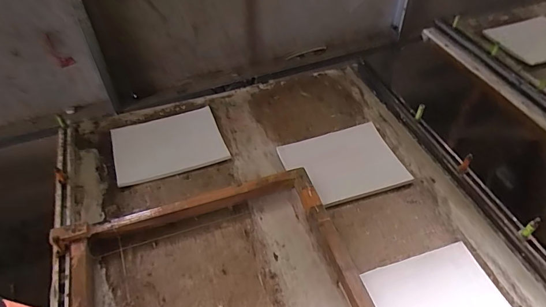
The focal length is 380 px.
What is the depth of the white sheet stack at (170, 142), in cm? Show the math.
Edge pixels: (113, 159), (220, 133)
Physical size ~ 28.6 cm
Size in pixels = sqrt((220 - 113)**2 + (159 - 133)**2) = 110 px
Distance = focal length * physical size / size in pixels = 380 * 28.6 / 110 = 98.8 cm
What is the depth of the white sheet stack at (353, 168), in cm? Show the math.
Edge pixels: (276, 148), (413, 179)
Physical size ~ 34.5 cm
Size in pixels = sqrt((413 - 276)**2 + (179 - 148)**2) = 140 px
Distance = focal length * physical size / size in pixels = 380 * 34.5 / 140 = 93.6 cm
